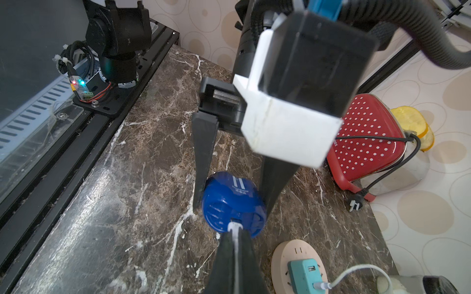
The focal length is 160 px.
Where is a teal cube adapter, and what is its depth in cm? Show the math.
Position in the image: (303, 268)
Edge pixels: (291, 280), (320, 274)
Apparent size = √((320 - 291)² + (280 - 274)²) = 30 px
True size ≈ 4.6 cm
Distance from the camera = focal length · true size / apparent size = 160 · 4.6 / 30 = 24.5 cm
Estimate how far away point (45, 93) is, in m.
0.284
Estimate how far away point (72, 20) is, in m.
0.394
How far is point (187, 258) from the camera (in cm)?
24.9
